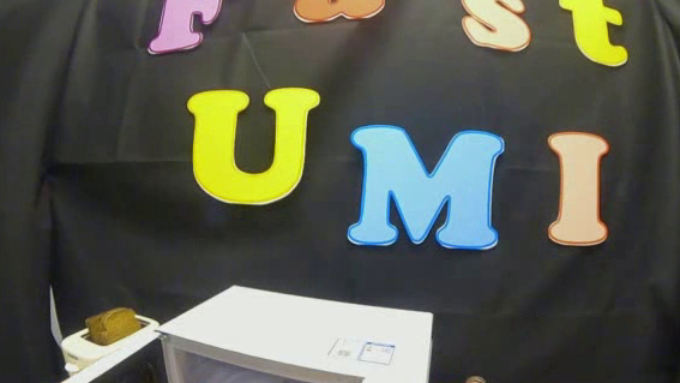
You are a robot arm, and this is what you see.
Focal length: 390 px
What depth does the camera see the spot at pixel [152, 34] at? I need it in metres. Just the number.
0.917

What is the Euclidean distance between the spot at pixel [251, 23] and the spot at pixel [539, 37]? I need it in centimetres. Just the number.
72.1

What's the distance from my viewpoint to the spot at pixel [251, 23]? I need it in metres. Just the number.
0.881

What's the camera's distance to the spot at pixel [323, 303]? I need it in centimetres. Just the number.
68.6

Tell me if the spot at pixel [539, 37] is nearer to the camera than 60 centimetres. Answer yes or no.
No

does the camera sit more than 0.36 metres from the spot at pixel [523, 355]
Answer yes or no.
Yes

